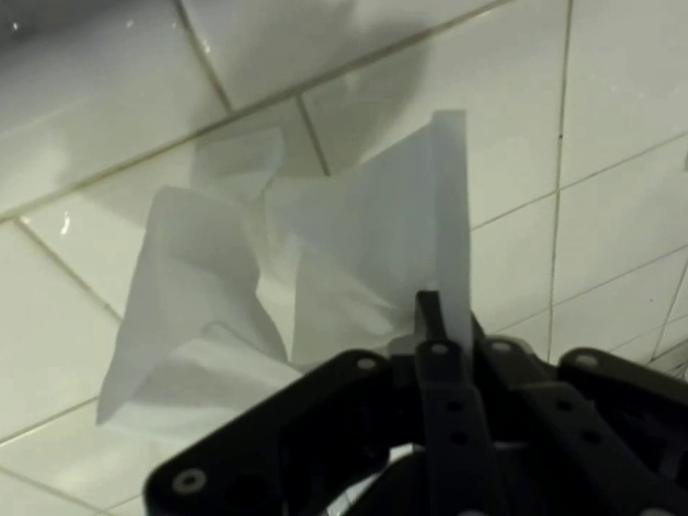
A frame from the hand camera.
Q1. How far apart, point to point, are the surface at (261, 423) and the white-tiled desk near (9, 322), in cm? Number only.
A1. 17.7

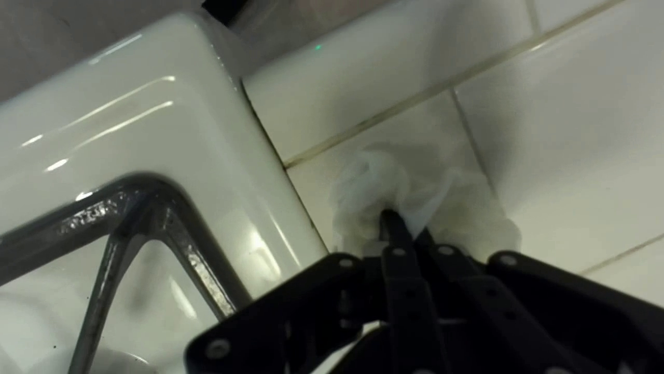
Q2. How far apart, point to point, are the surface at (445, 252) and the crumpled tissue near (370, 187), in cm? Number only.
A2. 4.9

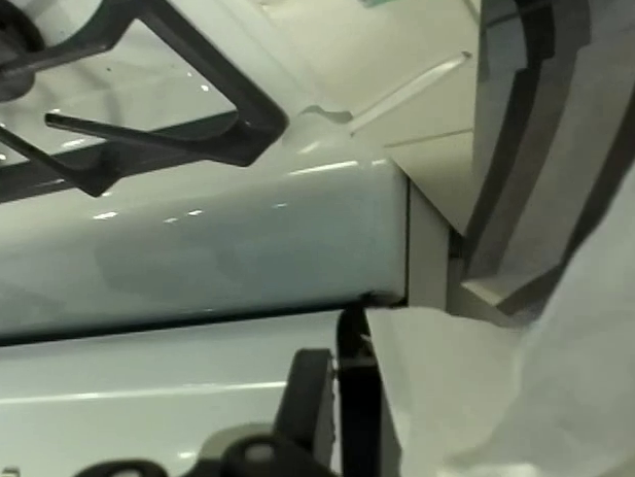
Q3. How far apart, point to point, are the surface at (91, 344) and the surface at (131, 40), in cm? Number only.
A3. 17.6

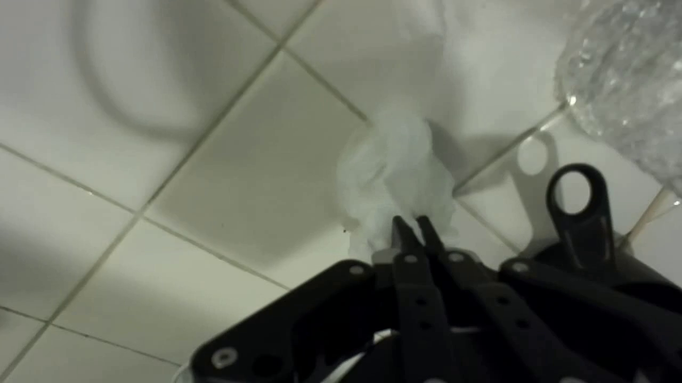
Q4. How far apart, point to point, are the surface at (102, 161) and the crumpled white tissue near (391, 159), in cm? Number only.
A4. 12.9

